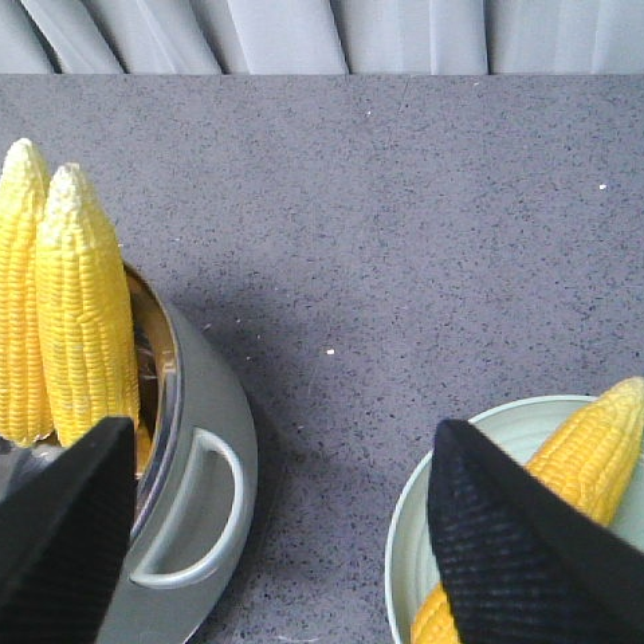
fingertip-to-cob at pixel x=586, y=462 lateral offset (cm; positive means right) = 14.9
